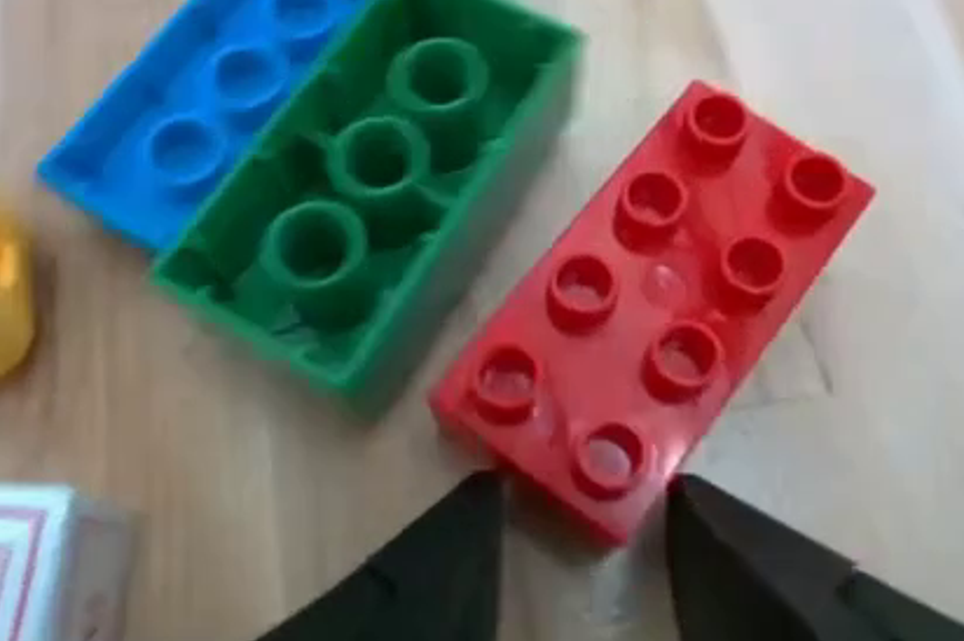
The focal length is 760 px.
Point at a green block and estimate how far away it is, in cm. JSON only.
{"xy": [331, 251], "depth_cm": 10.7}
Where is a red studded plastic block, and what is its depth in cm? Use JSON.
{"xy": [595, 377], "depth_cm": 9.9}
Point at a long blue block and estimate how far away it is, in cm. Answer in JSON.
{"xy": [136, 162], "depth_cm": 11.7}
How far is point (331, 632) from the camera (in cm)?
6.2
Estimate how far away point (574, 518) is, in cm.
9.8
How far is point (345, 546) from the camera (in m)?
0.110
